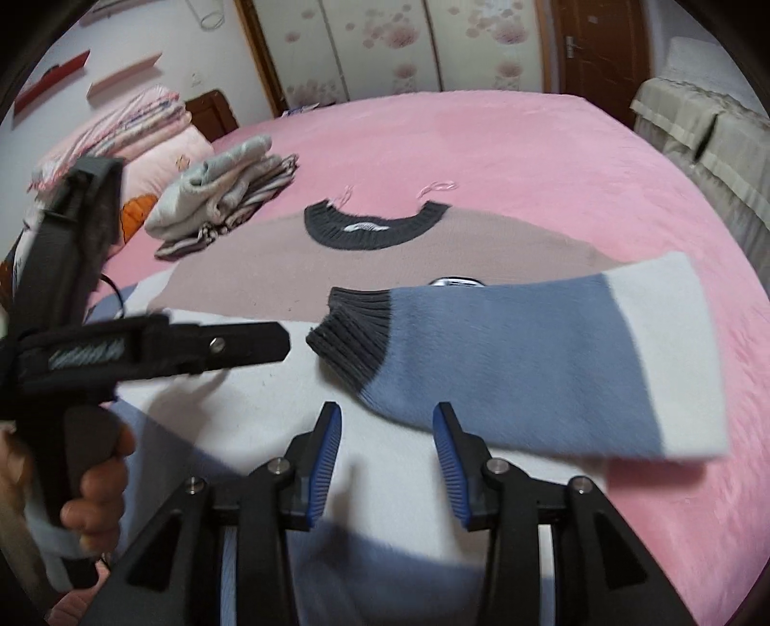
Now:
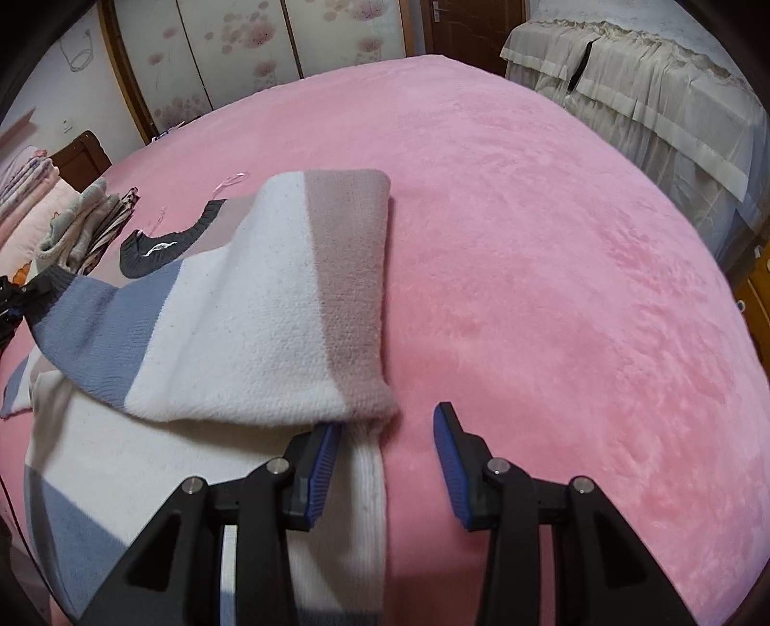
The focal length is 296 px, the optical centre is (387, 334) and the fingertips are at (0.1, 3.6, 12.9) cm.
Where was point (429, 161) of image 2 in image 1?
[628, 235]
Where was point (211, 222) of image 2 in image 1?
[437, 223]
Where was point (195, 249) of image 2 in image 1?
[420, 243]
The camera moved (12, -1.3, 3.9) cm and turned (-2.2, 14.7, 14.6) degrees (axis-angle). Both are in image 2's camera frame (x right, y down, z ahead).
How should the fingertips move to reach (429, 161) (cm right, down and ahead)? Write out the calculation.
In image 1: (628, 235)
Lens distortion: too large to triangulate
Estimated depth: about 23.8 cm
Right of the camera: about 3.9 cm
Down from the camera: about -16.0 cm
Offset = (right, down, depth) - fingertips = (3.9, -16.0, 23.8) - (0.1, 3.6, 12.9) = (3.8, -19.6, 10.9) cm
Between the fingers? no
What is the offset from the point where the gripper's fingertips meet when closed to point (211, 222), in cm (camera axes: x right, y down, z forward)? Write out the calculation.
In image 1: (437, 223)
Lens distortion: too large to triangulate
Estimated depth: about 23.8 cm
Right of the camera: about -17.2 cm
Down from the camera: about -11.0 cm
Offset = (right, down, depth) - fingertips = (-17.2, -11.0, 23.8) - (0.1, 3.6, 12.9) = (-17.3, -14.6, 10.9) cm
Between the fingers? no
